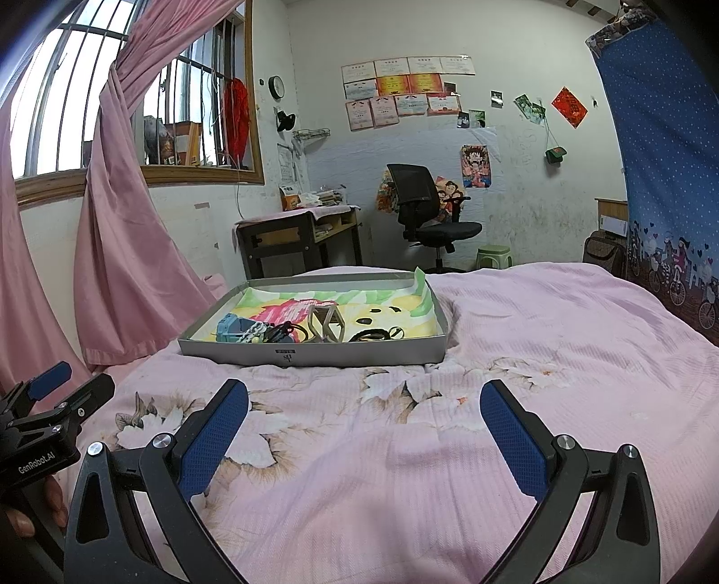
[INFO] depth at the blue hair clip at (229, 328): 34 cm.
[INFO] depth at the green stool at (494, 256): 189 cm.
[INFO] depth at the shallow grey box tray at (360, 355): 30 cm.
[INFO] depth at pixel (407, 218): 182 cm.
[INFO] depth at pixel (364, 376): 28 cm.
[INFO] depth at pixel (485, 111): 172 cm.
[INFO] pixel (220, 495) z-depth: 13 cm.
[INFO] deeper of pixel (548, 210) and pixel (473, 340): Pixel (548, 210).
